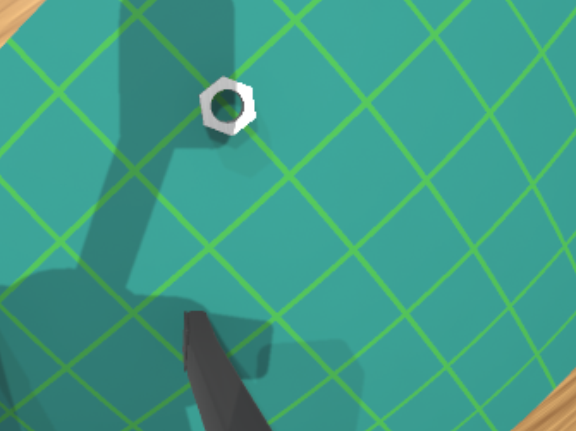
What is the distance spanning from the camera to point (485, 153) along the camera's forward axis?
0.179 m

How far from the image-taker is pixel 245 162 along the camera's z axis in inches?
6.37

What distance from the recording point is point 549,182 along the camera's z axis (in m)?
0.189

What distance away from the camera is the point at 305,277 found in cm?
17.6
